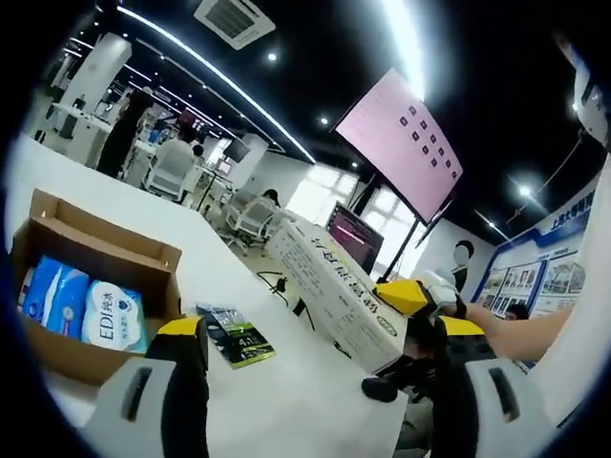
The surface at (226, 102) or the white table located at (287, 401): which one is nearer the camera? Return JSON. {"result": "white table located at (287, 401)"}
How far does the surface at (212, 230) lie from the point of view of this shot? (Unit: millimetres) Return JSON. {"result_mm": 832}
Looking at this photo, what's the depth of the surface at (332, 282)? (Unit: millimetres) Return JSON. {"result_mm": 120}
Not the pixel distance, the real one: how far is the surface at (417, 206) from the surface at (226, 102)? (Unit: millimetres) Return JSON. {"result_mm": 5559}
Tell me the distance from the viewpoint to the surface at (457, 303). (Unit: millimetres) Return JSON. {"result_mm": 166}
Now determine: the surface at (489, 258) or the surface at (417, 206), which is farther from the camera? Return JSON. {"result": "surface at (489, 258)"}
